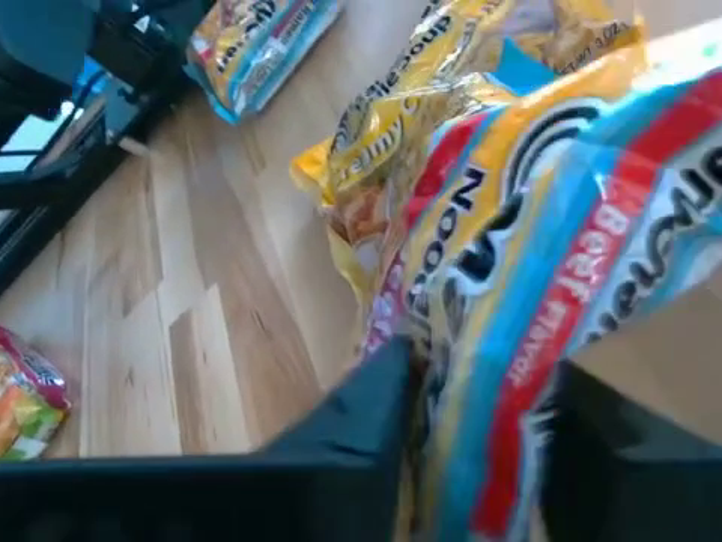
1. Horizontally speaking, is the packet at pixel x=6, y=407 right of the tool tip? (Y/N)
N.
2. Which direction, up or down in its own view, must the hand go to point right at the packet at pixel x=6, y=407?
Down.
3. Estimate how much forward motion is left before the fingertips come level with the packet at pixel x=6, y=407. Answer in millimetres.
Approx. 148 millimeters.
